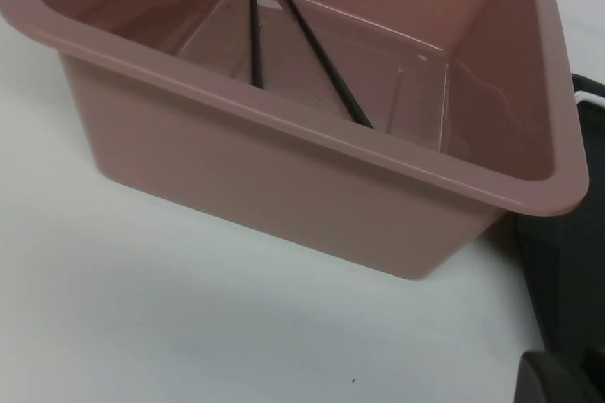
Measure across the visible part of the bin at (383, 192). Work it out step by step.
True size ≈ 20.2 cm
Edge pixels: (85, 130), (578, 130)
Apparent size = 578 - 85 = 493 px
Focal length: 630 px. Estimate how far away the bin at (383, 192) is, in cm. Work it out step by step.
Distance from the camera = focal length · true size / apparent size = 630 · 20.2 / 493 = 25.8 cm
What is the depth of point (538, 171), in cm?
25.2
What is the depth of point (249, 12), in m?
0.424
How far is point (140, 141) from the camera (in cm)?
25.2
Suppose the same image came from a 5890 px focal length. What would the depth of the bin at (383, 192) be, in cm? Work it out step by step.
Distance from the camera = focal length · true size / apparent size = 5890 · 20.2 / 493 = 241.3 cm
